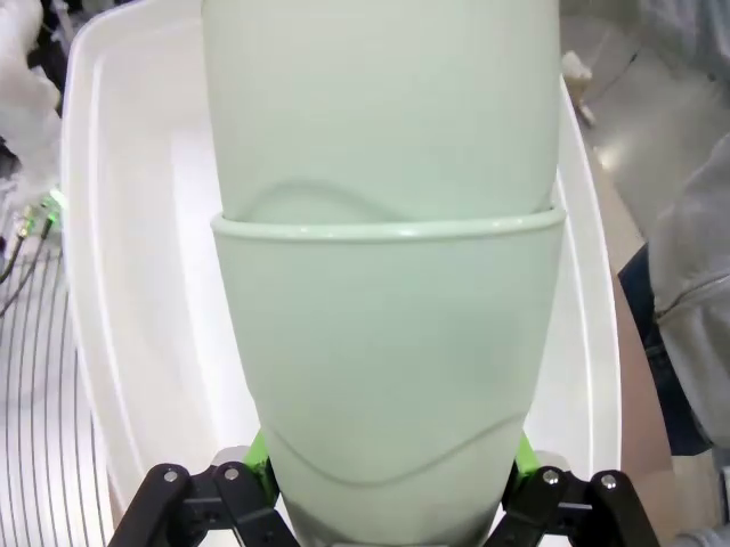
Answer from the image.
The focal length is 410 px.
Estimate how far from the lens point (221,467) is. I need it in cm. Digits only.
9.4

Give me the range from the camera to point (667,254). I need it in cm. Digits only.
40.2

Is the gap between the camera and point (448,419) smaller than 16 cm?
yep

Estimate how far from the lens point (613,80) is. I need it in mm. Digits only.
2111

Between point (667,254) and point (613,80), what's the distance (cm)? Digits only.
251.0

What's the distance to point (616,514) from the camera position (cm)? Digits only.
7.1

